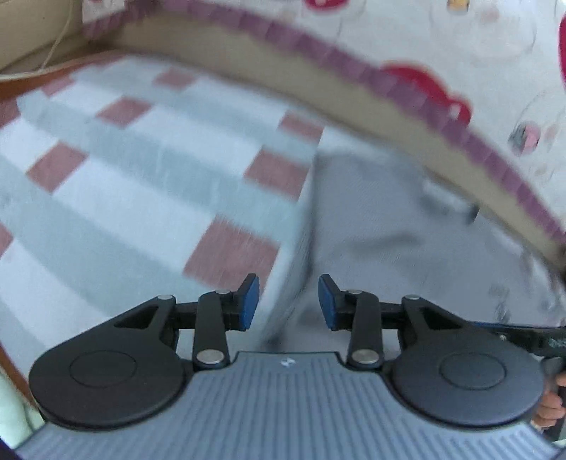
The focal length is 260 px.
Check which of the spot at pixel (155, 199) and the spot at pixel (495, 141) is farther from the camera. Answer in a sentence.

The spot at pixel (495, 141) is the more distant one.

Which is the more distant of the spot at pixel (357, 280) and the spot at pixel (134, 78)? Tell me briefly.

the spot at pixel (134, 78)

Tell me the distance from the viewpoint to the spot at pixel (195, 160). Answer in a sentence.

The spot at pixel (195, 160) sits about 30.3 cm away.

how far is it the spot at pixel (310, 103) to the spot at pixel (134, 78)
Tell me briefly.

Approximately 34.3 cm.

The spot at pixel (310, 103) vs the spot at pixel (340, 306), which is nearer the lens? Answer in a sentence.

The spot at pixel (340, 306) is closer to the camera.

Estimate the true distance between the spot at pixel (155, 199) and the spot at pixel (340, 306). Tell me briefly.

Just about 22.4 cm.

